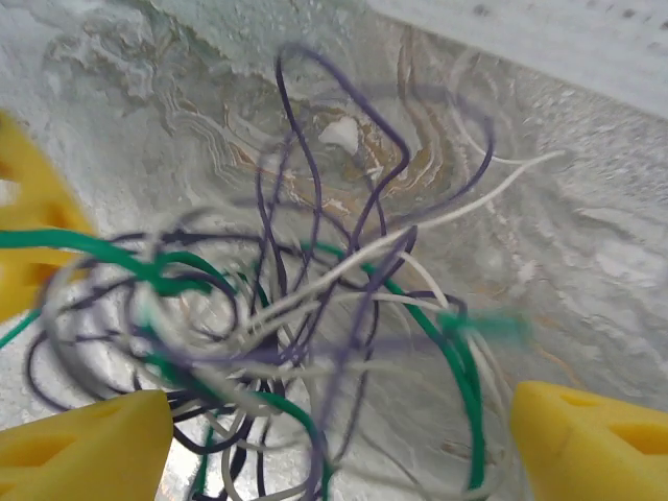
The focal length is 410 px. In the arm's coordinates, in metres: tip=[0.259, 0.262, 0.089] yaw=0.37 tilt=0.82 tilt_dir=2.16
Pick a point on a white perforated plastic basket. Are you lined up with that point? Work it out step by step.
White perforated plastic basket: pixel (606, 46)
Spot straight below the gripper: (382, 403)
Error right in the image ~ 0.106 m
Error up in the image ~ 0.141 m
Image right, in the arm's axes = (cos(yaw), sin(yaw)) = (cos(0.37), sin(0.37)) = (0.932, 0.362)
Image up, in the arm's axes = (-sin(yaw), cos(yaw)) = (-0.362, 0.932)
Move = error right * image right + error up * image up = 0.106 * (0.932, 0.362) + 0.141 * (-0.362, 0.932) = (0.048, 0.170) m
Target = tip + move = (0.259, 0.262) + (0.048, 0.170) = (0.307, 0.432) m
Distance to move = sqrt(0.048**2 + 0.170**2) = 0.177 m
Lined up (within 0.02 m)? 0.177 >= 0.02, so no
